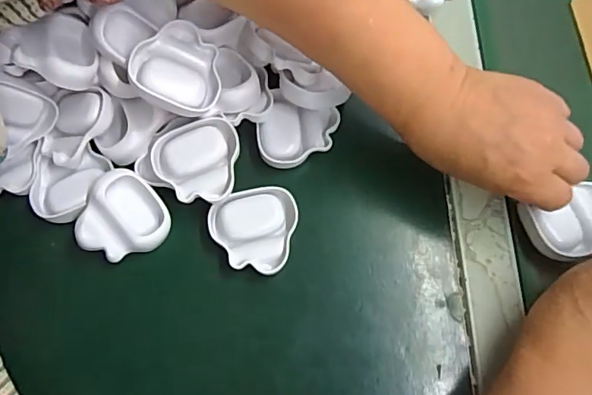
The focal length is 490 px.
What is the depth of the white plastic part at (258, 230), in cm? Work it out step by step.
Edges: (207, 224), (297, 224)
True size: about 6.5 cm
Apparent size = 297 - 207 = 90 px
Depth = focal length * true size / apparent size = 490 * 6.5 / 90 = 35.4 cm
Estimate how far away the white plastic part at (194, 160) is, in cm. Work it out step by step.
Edges: (149, 154), (238, 154)
True size: about 6.5 cm
Apparent size = 238 - 149 = 89 px
Depth = focal length * true size / apparent size = 490 * 6.5 / 89 = 35.8 cm
